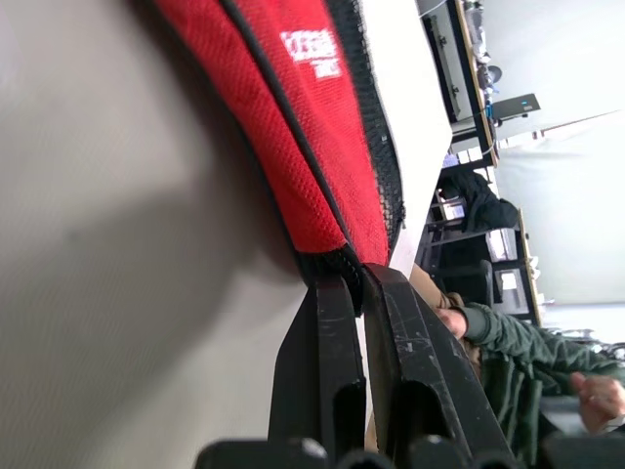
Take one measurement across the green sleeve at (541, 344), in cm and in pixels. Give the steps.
Physical size ~ 8.2 cm
Opposite edges: (535, 363), (546, 332)
Size in pixels = sqrt((546 - 535)**2 + (363 - 332)**2) = 33 px
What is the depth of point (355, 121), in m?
0.134
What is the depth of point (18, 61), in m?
0.069
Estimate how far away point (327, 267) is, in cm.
9.7
